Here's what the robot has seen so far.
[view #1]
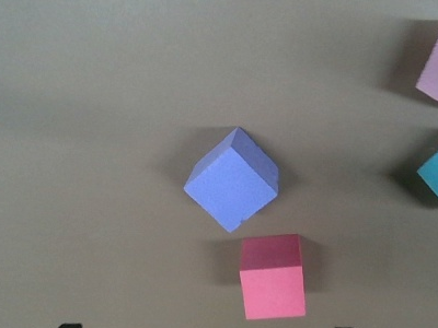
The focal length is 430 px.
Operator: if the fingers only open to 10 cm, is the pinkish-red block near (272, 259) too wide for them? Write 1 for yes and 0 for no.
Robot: 0
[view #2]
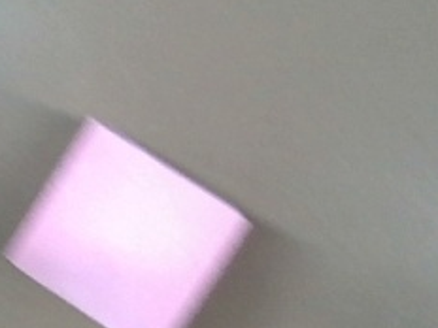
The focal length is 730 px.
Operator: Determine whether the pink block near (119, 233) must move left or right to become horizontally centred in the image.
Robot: Right
